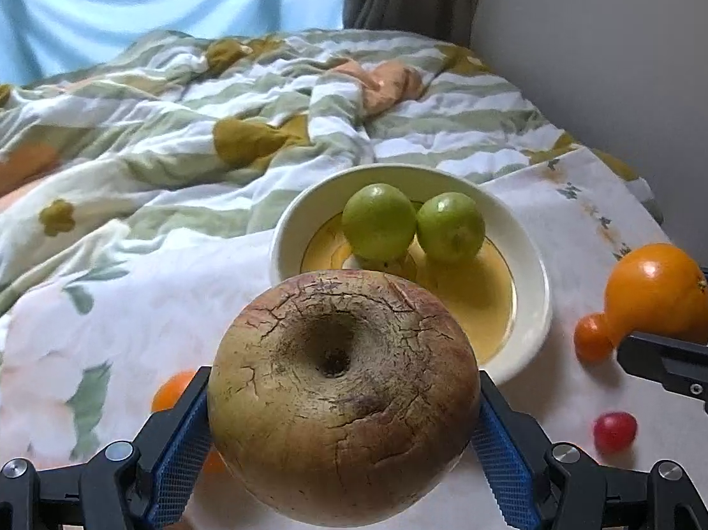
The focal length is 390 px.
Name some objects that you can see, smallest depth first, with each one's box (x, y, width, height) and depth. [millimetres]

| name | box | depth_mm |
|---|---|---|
| red radish | [593, 412, 45, 42] | 201 |
| green lime | [341, 183, 75, 79] | 264 |
| green lime | [417, 192, 68, 72] | 264 |
| white yellow plate | [270, 164, 282, 219] | 277 |

